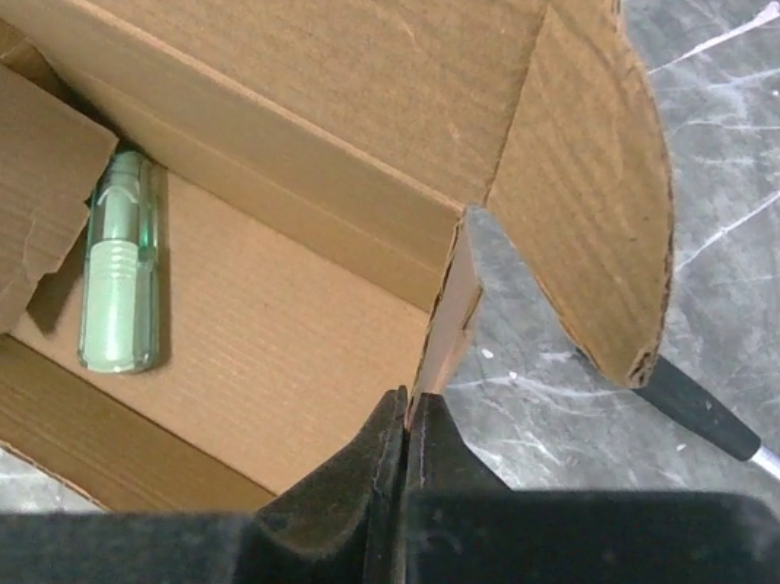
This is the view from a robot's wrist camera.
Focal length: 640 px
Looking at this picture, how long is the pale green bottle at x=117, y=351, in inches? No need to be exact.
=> 3 in.
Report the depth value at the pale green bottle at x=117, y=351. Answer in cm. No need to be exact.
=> 23 cm.
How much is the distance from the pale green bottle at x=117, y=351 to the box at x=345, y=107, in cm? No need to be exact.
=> 17 cm.
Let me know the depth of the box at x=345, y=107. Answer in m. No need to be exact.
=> 0.10 m.
